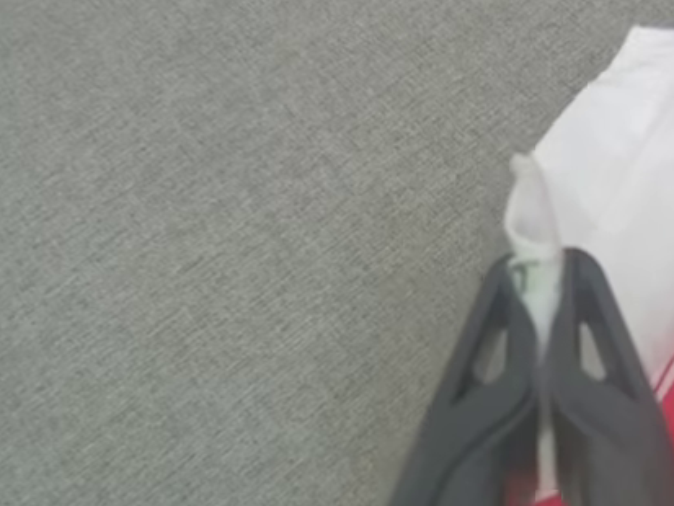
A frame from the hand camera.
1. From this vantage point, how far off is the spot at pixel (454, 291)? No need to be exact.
Approximately 9 in.
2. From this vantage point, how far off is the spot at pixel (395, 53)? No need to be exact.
Approximately 11 in.
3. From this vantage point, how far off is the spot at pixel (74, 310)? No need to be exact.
Approximately 10 in.
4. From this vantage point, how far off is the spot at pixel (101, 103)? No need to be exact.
Approximately 11 in.
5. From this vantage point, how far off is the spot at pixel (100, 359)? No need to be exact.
Approximately 10 in.
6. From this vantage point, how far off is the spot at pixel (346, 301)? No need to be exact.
Approximately 9 in.
